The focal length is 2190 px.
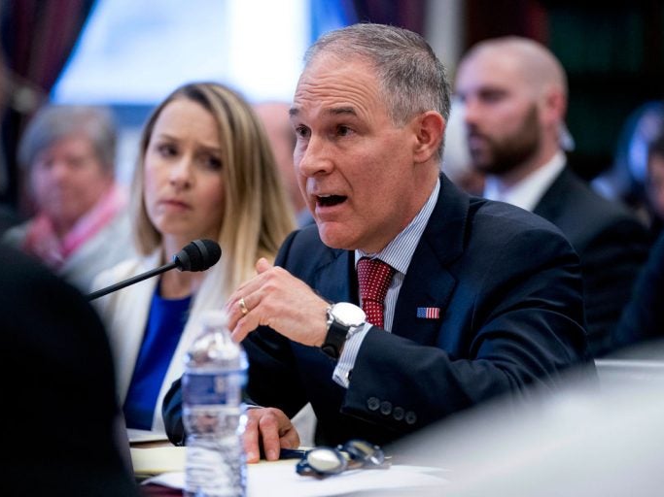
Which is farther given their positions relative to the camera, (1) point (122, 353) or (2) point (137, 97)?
(2) point (137, 97)

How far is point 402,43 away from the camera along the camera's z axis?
14.7 ft

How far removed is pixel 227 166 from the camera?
6108mm

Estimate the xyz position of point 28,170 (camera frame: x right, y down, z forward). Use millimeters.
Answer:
(-1507, -389, 10899)

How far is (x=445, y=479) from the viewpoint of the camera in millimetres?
2383

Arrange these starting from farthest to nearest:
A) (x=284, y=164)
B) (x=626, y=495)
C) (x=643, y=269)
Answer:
1. (x=284, y=164)
2. (x=643, y=269)
3. (x=626, y=495)

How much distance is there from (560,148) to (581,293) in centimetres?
564

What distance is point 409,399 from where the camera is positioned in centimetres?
373

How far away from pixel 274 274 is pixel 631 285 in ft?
13.2

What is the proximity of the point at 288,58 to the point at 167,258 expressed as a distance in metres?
6.68

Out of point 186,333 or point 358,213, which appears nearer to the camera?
point 358,213

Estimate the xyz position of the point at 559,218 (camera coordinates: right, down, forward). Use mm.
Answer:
(827, -108, 7984)

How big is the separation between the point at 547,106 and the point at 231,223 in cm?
387

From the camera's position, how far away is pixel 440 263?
4.33 m

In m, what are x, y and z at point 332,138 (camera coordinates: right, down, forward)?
(0.00, -0.23, 4.48)

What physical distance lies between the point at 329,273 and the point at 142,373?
53.9 inches

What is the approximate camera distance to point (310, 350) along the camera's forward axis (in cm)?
445

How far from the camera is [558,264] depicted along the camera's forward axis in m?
4.23

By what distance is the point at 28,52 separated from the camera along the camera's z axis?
37.9 feet

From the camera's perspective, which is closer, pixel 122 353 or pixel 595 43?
pixel 122 353

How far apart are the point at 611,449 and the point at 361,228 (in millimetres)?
2878

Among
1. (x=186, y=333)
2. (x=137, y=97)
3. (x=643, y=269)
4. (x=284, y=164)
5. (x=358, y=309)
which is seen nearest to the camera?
(x=358, y=309)

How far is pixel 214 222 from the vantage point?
6237 millimetres
